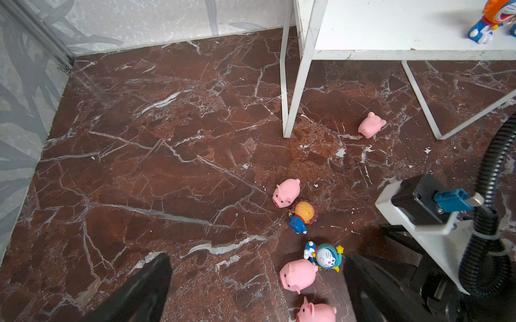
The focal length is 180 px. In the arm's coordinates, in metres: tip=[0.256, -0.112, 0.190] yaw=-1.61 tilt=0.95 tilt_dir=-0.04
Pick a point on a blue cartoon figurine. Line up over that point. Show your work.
Blue cartoon figurine: pixel (323, 254)
Going straight down, the gripper lands at: (255, 263)
Gap right in the image ~ 0.090 m
Gap up in the image ~ 0.009 m
Image right, in the arm's axes = (cos(yaw), sin(yaw)) = (cos(-1.61), sin(-1.61)) = (-0.039, -0.999)
Image up, in the arm's axes = (-sin(yaw), cos(yaw)) = (0.999, -0.039)
Move = gap right * image right + gap up * image up = 0.090 * (-0.039, -0.999) + 0.009 * (0.999, -0.039) = (0.005, -0.090) m
Target = tip + move = (0.256, -0.112) + (0.005, -0.090) = (0.261, -0.202) m
Length of the move = sqrt(0.005**2 + (-0.090)**2) = 0.090 m
Already lined up (within 0.02 m)? 0.090 >= 0.02, so no
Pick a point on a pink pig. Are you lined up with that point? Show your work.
Pink pig: pixel (373, 123)
Going straight down, the gripper lands at: (255, 263)
Gap right in the image ~ 0.214 m
Gap up in the image ~ 0.205 m
Image right, in the arm's axes = (cos(yaw), sin(yaw)) = (cos(-1.61), sin(-1.61)) = (-0.039, -0.999)
Image up, in the arm's axes = (-sin(yaw), cos(yaw)) = (0.999, -0.039)
Move = gap right * image right + gap up * image up = 0.214 * (-0.039, -0.999) + 0.205 * (0.999, -0.039) = (0.196, -0.222) m
Target = tip + move = (0.256, -0.112) + (0.196, -0.222) = (0.452, -0.334) m
Length of the move = sqrt(0.196**2 + (-0.222)**2) = 0.296 m
Lined up (within 0.02 m)? 0.296 >= 0.02, so no
